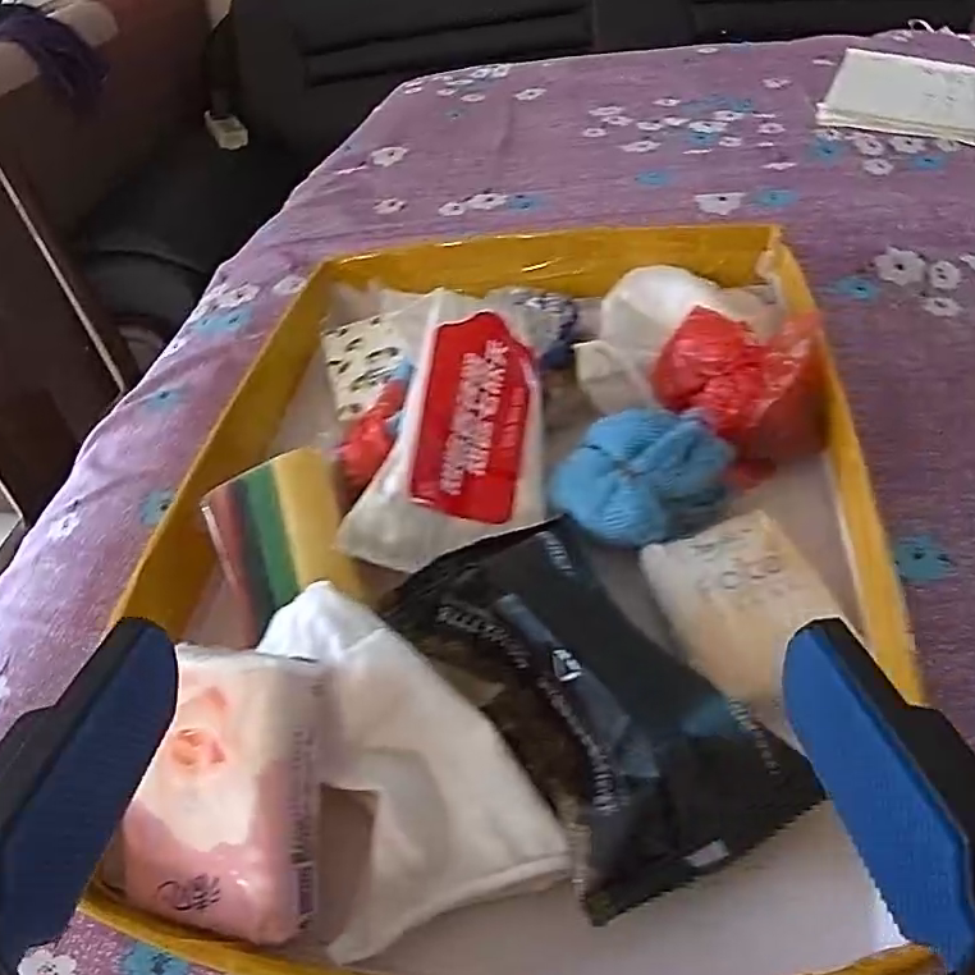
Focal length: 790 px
> Dragging the blue cloth ball to the left in the image: toward the centre or away from the centre? Return JSON.
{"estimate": "toward the centre"}
> Is pulling the striped sponge to the left in the photo a way to move it away from the red-and-white tissue pack @ (467, 424)? Return JSON.
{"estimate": "yes"}
> Wiping the photo from its left edge toward its right edge, which gets reached sooner, the striped sponge or the blue cloth ball? Return JSON.
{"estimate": "the striped sponge"}
> Suppose the picture is drawn on a screen starting at its top row. Which shows up first, the red-and-white tissue pack @ (467, 424) or the black pouch? Return JSON.
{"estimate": "the red-and-white tissue pack"}
> Tap the pink tissue pack @ (221, 791) on its side farthest from the red-and-white tissue pack @ (467, 424). Does it scoot left or right as the camera sees it? Return JSON.
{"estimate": "right"}
> In a NumPy image array indexed as img[row, col] with row 0 at the top, is the row index of the blue cloth ball larger than that of the pink tissue pack @ (221, 791)? Return JSON.
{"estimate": "no"}
